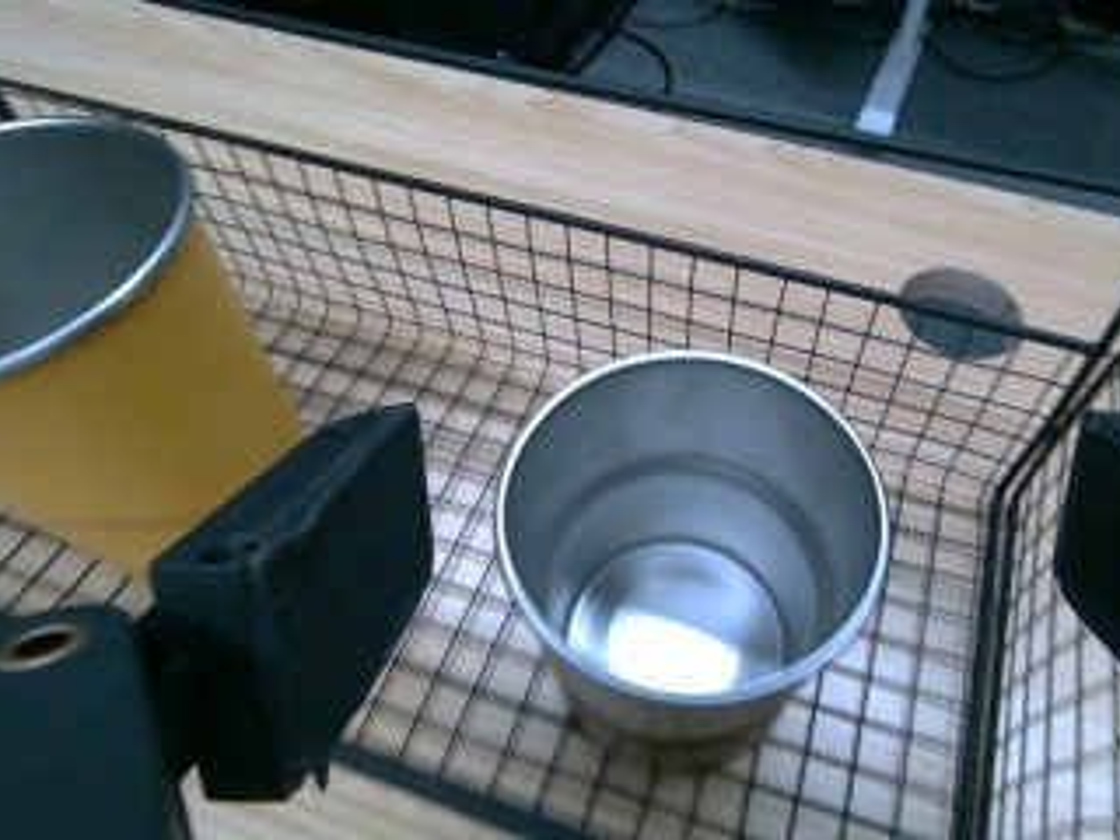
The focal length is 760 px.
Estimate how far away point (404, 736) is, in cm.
20.5
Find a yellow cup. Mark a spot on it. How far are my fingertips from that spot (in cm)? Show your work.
Where the fingertips would meet: at (737, 464), depth: about 11.2 cm
Yellow cup: at (85, 376), depth: about 14.4 cm
Forward = object depth - fingertip depth = 14.4 - 11.2 = 3.2 cm
Right of the fingertips: about -12.2 cm
Down from the fingertips: about -1.5 cm
Straight-line distance = sqrt(forward^2 + right^2 + down^2) = sqrt(3.2^2 + (-12.2)^2 + (-1.5)^2) = 12.7 cm
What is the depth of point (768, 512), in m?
0.208
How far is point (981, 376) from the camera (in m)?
0.286
